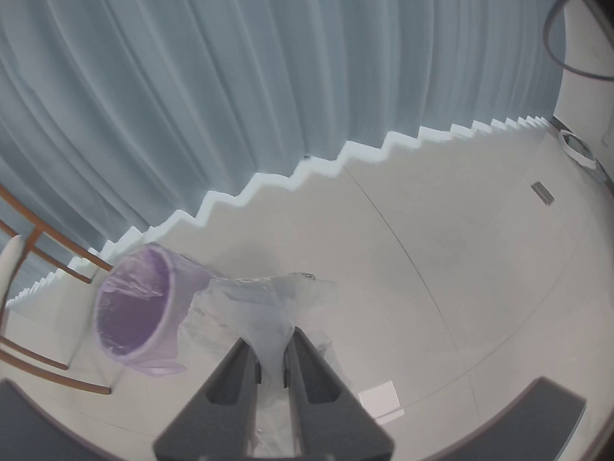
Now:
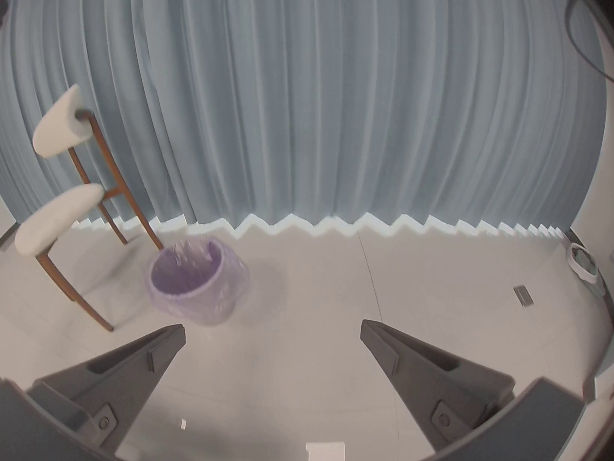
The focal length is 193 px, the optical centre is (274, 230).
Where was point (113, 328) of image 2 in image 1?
[110, 389]
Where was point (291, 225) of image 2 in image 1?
[261, 186]
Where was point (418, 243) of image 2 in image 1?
[418, 160]
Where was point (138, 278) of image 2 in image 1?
hidden
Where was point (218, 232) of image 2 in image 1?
[178, 227]
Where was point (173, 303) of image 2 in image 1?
[129, 364]
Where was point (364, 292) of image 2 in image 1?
[381, 239]
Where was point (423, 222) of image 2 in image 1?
[414, 135]
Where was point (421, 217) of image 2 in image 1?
[410, 130]
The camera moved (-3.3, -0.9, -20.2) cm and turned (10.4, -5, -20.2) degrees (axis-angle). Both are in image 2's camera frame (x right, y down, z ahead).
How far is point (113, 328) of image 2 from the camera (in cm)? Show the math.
Same point in image 1: (110, 389)
Lens distortion: too large to triangulate
Depth by eye ≈ 56.5 cm
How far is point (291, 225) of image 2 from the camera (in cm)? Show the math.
Same point in image 1: (261, 186)
Lens distortion: small
With the camera's turn undone = (261, 186) rotated by (-10.4, 5, 20.2) degrees = (287, 222)
Disparity in x = 287 − 291 = -4 px, too small to triangulate
Depth by eye ≈ 97.4 cm
